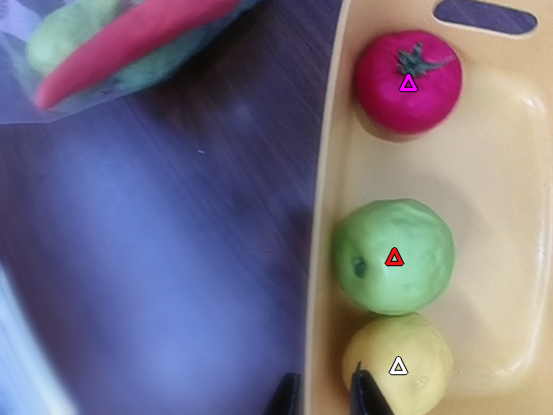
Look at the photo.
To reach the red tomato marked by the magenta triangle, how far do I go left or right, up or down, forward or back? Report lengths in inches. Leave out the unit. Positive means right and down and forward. [2.2, -2.5, 6.8]
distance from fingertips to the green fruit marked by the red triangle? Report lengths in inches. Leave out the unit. 4.6
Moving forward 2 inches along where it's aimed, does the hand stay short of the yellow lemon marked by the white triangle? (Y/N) Y.
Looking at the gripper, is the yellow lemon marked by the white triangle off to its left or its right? right
